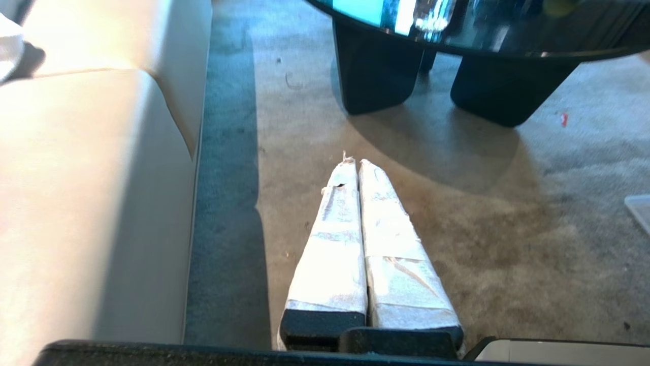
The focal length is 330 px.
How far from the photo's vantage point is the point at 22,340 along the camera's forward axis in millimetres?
281

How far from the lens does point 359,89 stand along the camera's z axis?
991 millimetres

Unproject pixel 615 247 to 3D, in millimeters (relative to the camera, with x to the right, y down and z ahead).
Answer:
(721, 146, 808)

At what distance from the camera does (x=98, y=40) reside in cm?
56.2

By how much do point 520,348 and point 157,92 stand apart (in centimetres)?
66.5

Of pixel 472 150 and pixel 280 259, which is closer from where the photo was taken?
pixel 280 259

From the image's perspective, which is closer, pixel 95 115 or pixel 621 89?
pixel 95 115

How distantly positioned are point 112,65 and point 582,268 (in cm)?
106.4

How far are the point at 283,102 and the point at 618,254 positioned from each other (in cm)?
102.3

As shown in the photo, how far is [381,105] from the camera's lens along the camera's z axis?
108.4cm

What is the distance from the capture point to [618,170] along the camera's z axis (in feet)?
3.124

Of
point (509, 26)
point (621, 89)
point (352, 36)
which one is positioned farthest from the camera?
point (621, 89)

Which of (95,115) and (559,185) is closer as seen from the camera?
(95,115)

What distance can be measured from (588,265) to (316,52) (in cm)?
111.3

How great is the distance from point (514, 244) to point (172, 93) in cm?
84.1

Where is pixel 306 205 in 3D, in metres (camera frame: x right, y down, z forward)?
(-0.050, 0.043, 0.875)

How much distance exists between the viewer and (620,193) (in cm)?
90.3

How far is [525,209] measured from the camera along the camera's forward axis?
0.872m

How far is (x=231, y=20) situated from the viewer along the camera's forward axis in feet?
4.745

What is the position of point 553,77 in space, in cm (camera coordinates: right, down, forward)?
(61.4, -30.0, 87.4)

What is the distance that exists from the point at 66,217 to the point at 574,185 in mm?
1136

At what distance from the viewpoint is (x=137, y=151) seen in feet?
1.433

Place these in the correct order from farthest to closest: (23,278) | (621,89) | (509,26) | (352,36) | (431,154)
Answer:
(621,89) → (431,154) → (352,36) → (509,26) → (23,278)
